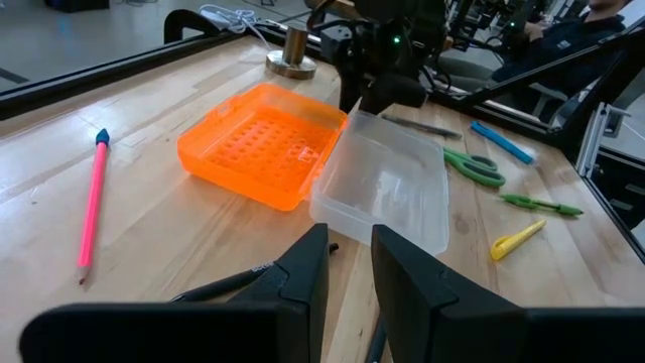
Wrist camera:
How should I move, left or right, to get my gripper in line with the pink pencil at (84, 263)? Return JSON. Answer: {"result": "left"}
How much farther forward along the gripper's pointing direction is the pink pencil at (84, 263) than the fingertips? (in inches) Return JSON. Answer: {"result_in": 3.5}
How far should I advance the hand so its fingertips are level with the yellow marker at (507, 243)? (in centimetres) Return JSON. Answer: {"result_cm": 21.9}
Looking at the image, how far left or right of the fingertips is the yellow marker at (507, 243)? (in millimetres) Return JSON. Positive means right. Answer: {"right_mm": 191}
